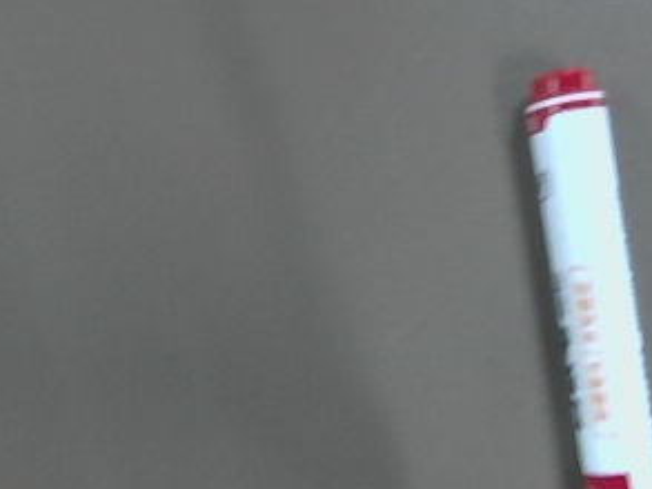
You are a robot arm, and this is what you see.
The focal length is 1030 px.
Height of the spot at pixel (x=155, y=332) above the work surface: 0.0 cm
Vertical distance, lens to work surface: 19.6 cm
